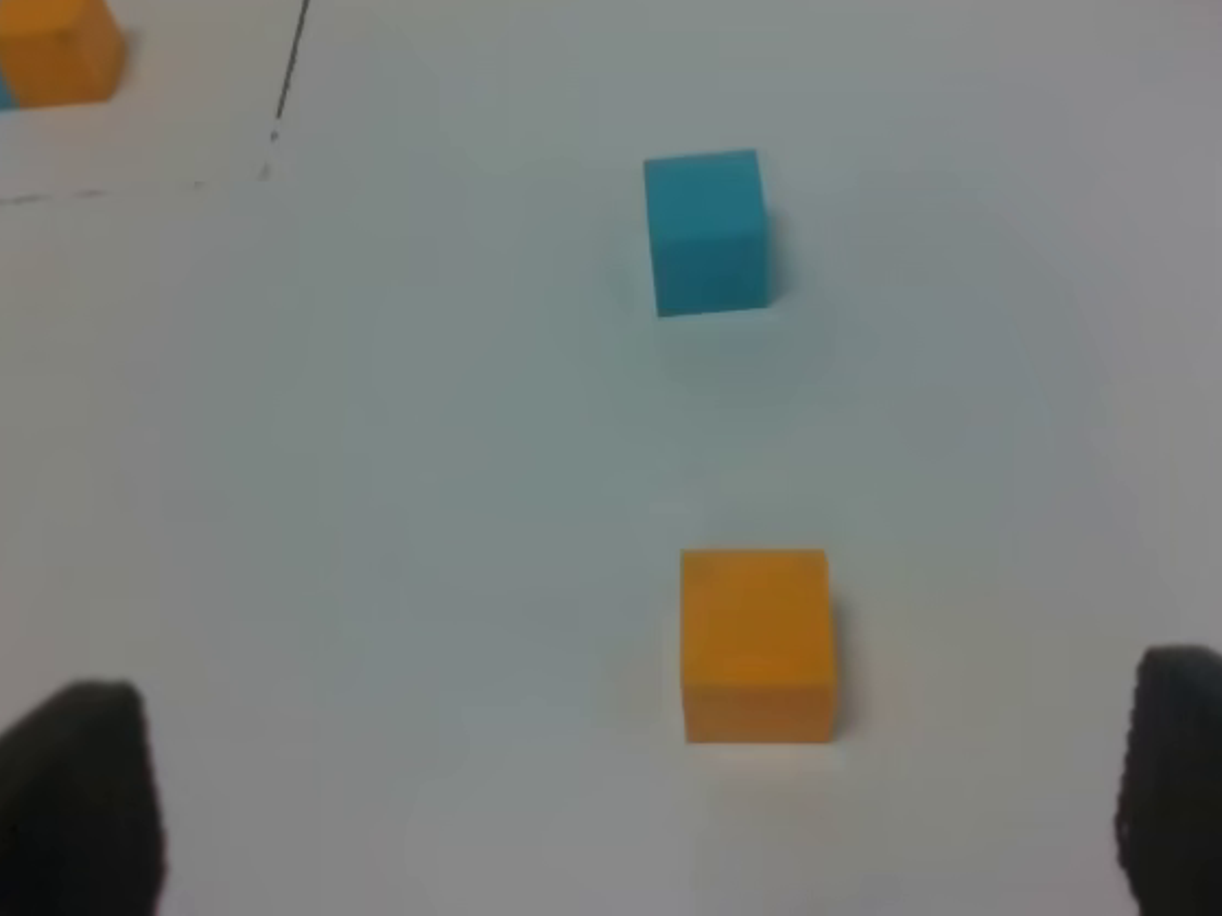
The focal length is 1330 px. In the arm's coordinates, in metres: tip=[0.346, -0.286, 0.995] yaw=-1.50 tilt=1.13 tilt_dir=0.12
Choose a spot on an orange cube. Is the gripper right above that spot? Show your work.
Orange cube: at (757, 608)
Spot straight below the gripper: below the image
Error right in the image: about 0.034 m
Error up in the image: about 0.134 m
Image right, in the arm's axes = (cos(yaw), sin(yaw)) = (cos(-1.50), sin(-1.50)) = (0.071, -0.997)
Image up, in the arm's axes = (-sin(yaw), cos(yaw)) = (0.997, 0.071)
Move = error right * image right + error up * image up = 0.034 * (0.071, -0.997) + 0.134 * (0.997, 0.071) = (0.136, -0.024) m
Goal = tip + move = (0.346, -0.286) + (0.136, -0.024) = (0.482, -0.310) m
Length of the move = sqrt(0.136^2 + (-0.024)^2) = 0.138 m
Lined up (within 0.02 m)? 0.138 >= 0.02, so no
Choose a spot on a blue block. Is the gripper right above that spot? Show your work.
Blue block: at (707, 217)
Spot straight below the gripper: below the image
Error right in the image: about 0.032 m
Error up in the image: about 0.283 m
Image right, in the arm's axes = (cos(yaw), sin(yaw)) = (cos(-1.50), sin(-1.50)) = (0.071, -0.997)
Image up, in the arm's axes = (-sin(yaw), cos(yaw)) = (0.997, 0.071)
Move = error right * image right + error up * image up = 0.032 * (0.071, -0.997) + 0.283 * (0.997, 0.071) = (0.284, -0.012) m
Goal = tip + move = (0.346, -0.286) + (0.284, -0.012) = (0.630, -0.298) m
Length of the move = sqrt(0.284^2 + (-0.012)^2) = 0.284 m
Lined up (within 0.02 m)? 0.284 >= 0.02, so no
